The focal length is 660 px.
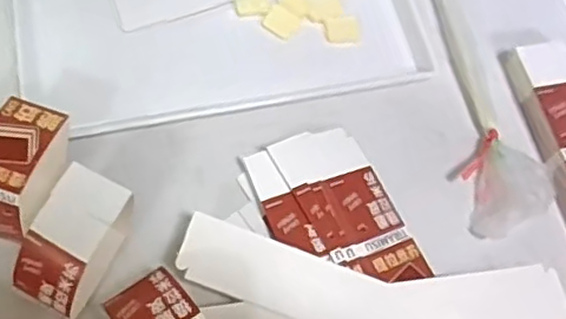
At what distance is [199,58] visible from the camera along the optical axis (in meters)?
0.69

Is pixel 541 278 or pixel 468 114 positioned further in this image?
pixel 468 114

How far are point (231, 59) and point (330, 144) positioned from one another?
0.14 m

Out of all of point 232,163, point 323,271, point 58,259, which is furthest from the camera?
point 232,163

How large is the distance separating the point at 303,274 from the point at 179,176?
0.516ft

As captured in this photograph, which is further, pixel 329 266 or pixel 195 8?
pixel 195 8

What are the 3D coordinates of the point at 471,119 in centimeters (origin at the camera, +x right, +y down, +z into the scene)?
(19.4, -4.2, 71.4)

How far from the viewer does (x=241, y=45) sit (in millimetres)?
704

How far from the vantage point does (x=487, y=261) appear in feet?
2.14

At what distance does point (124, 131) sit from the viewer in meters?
0.65

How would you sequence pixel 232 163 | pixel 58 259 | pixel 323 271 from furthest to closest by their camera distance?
pixel 232 163 > pixel 323 271 > pixel 58 259

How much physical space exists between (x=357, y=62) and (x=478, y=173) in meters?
0.17

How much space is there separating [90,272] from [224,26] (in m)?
0.29

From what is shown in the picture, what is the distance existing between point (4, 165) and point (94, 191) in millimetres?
82

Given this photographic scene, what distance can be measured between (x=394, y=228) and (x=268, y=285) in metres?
0.14

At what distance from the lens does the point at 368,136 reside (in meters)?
0.69

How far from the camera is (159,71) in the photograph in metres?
0.68

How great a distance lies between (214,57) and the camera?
0.69m

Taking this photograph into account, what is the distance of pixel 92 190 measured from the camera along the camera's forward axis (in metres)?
0.55

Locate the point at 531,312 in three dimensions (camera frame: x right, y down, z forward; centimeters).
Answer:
(21.9, 13.5, 62.9)

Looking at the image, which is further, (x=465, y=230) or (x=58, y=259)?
(x=465, y=230)

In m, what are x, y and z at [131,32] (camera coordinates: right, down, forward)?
(-0.163, -0.136, 0.685)

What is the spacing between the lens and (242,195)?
649mm
